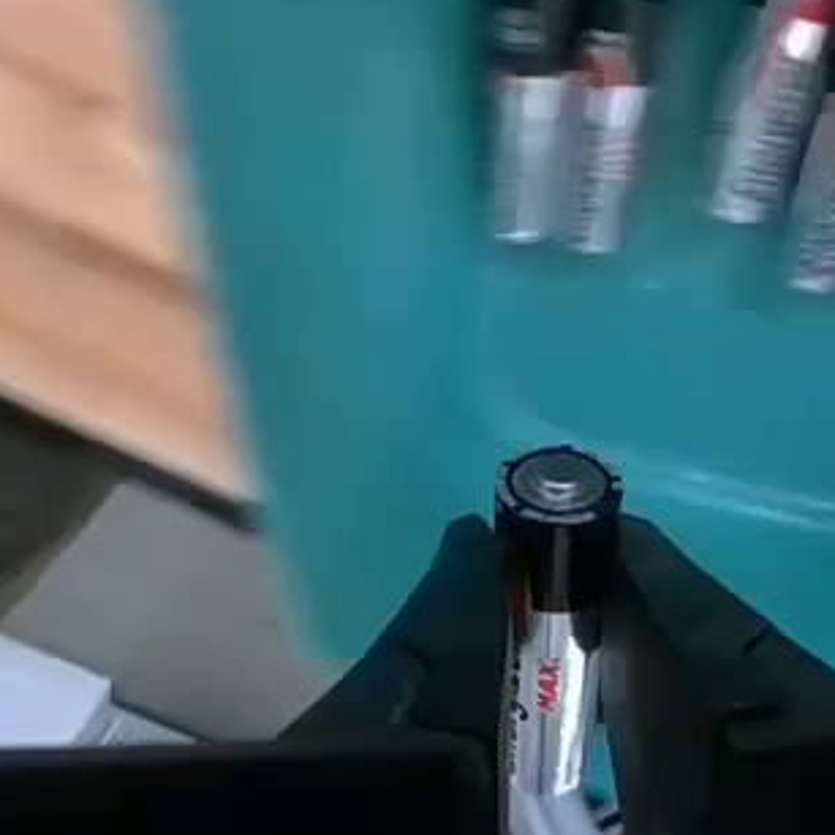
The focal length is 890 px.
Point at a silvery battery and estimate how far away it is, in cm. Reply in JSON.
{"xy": [773, 91], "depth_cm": 14.8}
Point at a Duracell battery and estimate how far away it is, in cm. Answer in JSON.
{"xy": [534, 9], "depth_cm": 14.8}
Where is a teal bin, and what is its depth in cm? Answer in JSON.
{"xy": [441, 349], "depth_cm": 20.0}
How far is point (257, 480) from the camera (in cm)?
13.8
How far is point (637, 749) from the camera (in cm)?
8.0
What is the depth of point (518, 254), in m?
0.189
